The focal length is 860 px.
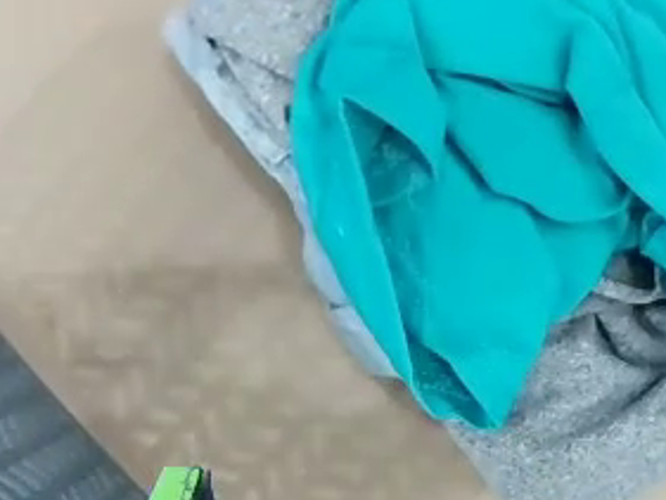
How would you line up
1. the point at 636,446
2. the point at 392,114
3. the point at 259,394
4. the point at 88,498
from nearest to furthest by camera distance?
1. the point at 392,114
2. the point at 636,446
3. the point at 88,498
4. the point at 259,394

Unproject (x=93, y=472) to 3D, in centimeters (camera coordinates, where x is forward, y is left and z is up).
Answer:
(32.7, 9.6, -9.0)

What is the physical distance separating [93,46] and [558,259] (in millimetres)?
224

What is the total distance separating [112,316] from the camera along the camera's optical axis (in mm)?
356

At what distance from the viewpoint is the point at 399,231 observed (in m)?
0.235

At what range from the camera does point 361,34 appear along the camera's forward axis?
22.6cm

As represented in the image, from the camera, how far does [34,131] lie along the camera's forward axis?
0.357 meters

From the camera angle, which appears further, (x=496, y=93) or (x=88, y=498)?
(x=88, y=498)

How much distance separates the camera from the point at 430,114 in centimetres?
22.4

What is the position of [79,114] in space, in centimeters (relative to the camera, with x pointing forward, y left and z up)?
(35.6, 11.0, 5.6)

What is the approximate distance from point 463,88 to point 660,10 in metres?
0.066

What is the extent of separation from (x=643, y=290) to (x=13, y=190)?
260mm

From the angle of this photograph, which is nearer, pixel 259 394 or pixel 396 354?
pixel 396 354

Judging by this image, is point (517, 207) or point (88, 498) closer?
point (517, 207)

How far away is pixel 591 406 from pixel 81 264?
216mm

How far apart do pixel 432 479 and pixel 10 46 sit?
261 mm

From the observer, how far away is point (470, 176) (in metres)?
0.233

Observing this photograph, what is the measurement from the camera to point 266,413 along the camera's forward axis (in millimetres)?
354

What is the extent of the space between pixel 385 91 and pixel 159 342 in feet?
0.579

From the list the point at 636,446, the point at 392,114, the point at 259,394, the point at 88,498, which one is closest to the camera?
the point at 392,114

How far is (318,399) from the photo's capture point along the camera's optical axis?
353 millimetres

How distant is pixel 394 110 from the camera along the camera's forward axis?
22.4 centimetres

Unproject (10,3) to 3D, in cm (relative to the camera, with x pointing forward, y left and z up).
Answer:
(35.7, 14.7, 10.7)
